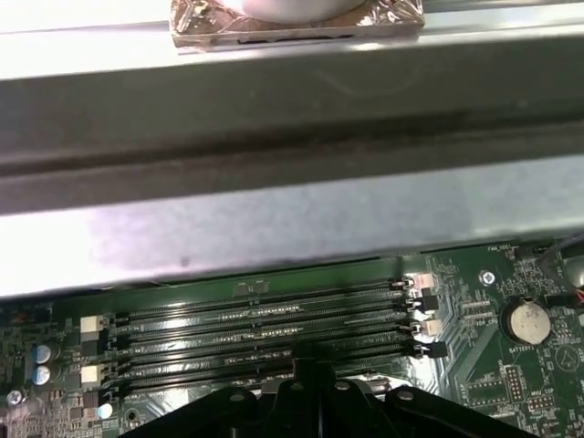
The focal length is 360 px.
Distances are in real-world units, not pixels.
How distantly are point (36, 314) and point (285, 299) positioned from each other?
11.9cm

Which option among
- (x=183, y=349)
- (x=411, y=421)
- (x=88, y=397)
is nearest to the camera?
(x=411, y=421)

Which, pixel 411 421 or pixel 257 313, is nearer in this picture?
pixel 411 421

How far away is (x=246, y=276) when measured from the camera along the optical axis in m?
0.18

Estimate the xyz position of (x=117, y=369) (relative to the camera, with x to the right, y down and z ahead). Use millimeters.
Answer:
(-78, 65, 159)

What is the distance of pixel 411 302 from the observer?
0.555ft

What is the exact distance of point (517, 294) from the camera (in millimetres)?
184

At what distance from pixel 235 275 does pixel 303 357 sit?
0.167ft

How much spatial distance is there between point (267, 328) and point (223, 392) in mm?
68

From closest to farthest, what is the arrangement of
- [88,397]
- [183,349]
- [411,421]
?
[411,421] < [88,397] < [183,349]

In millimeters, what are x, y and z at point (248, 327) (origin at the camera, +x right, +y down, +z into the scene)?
(-21, 50, 173)

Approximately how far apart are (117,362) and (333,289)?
0.343ft

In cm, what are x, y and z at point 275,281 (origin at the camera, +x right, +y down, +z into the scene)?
(-0.8, 2.9, 17.9)

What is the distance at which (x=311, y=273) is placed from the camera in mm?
180

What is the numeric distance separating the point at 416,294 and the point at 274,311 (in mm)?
68

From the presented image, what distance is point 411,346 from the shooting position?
173 mm

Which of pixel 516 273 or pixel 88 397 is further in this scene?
pixel 516 273

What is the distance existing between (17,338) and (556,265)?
27.2 centimetres

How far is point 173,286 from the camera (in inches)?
6.94

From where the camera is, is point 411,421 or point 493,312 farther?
point 493,312

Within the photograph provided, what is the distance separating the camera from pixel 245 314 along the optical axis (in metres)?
0.17

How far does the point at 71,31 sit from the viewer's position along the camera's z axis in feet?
0.72

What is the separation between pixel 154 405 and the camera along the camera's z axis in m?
0.17
